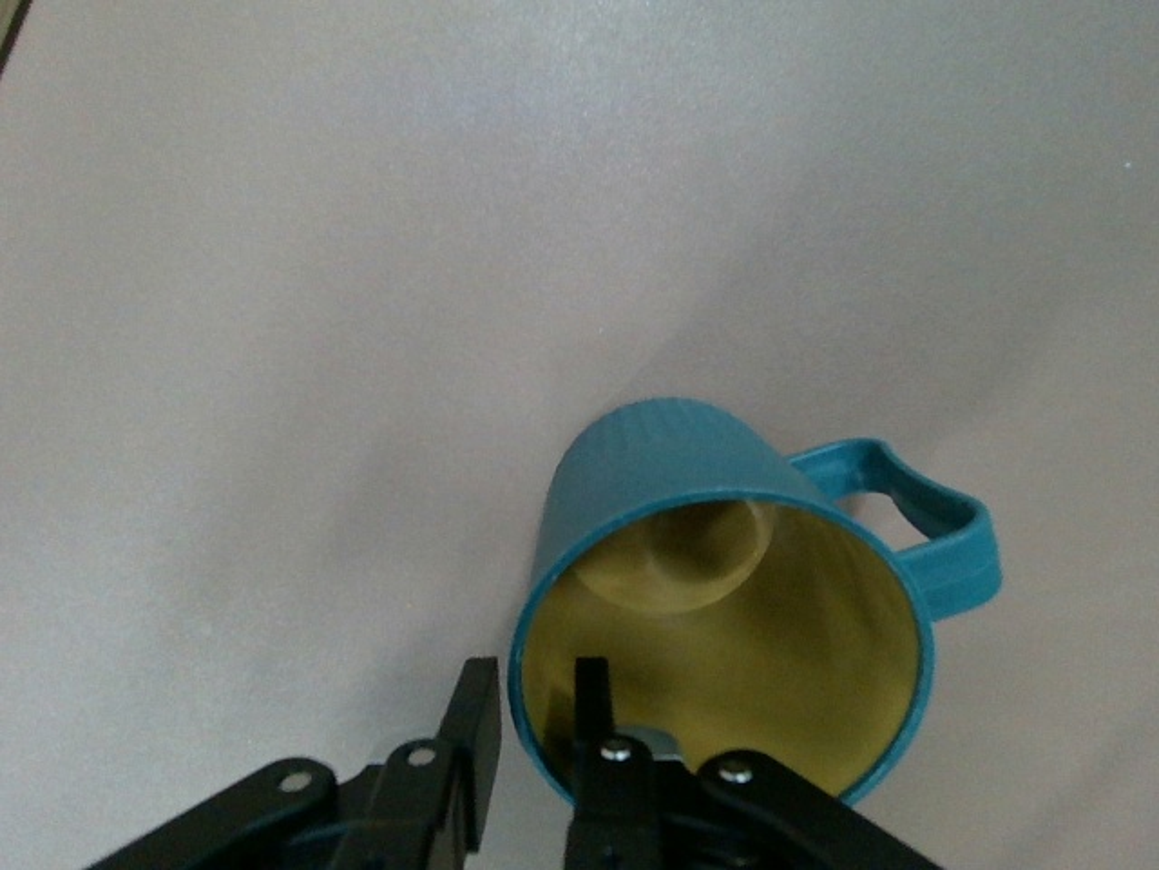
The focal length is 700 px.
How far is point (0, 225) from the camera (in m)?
0.196
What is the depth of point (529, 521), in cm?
21.7
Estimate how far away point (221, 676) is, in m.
0.227
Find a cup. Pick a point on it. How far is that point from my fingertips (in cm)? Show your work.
Where the fingertips would meet: pixel (537, 693), depth ≈ 16.4 cm
Cup: pixel (810, 642), depth ≈ 17.1 cm
Ahead = object depth - fingertip depth = 17.1 - 16.4 = 0.7 cm
Right of the fingertips ≈ 6.6 cm
Down from the fingertips ≈ -1.0 cm
Straight-line distance = sqrt(ahead^2 + right^2 + down^2) = sqrt(0.7^2 + 6.6^2 + (-1.0)^2) = 6.7 cm
